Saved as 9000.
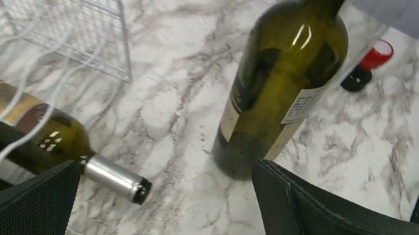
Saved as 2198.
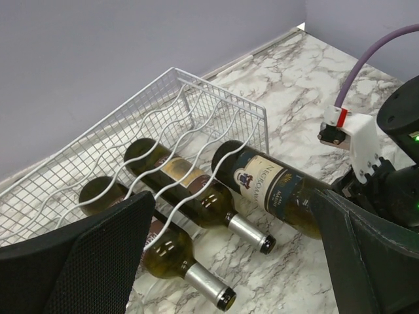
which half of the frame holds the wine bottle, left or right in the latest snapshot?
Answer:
right
